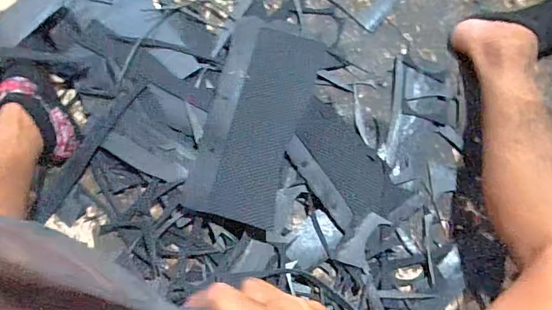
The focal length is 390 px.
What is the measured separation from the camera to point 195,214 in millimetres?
527

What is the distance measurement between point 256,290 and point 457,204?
41.0 cm

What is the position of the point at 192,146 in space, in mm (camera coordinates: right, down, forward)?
(-119, -12, 539)

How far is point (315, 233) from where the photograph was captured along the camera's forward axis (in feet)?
1.775

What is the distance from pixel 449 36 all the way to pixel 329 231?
366mm

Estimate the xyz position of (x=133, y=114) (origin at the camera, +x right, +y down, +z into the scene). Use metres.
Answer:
(-0.206, -0.059, 0.547)

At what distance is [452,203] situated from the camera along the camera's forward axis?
1.906ft

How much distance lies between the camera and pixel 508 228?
1.522ft

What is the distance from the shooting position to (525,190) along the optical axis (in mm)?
459

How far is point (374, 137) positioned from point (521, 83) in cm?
19.8

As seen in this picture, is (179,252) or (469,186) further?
(469,186)

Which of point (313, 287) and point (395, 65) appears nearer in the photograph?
point (313, 287)

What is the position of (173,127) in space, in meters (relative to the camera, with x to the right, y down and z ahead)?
(-0.147, -0.040, 0.546)

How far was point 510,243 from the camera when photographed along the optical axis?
460mm

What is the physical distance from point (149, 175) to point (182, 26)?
0.799ft

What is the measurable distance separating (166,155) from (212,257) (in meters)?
0.155

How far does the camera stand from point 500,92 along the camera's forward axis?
0.547 meters

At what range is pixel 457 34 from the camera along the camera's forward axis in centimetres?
61.4

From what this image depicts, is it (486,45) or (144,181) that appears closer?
(144,181)

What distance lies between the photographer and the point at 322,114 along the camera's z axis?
0.583 meters

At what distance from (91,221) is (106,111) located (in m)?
0.159
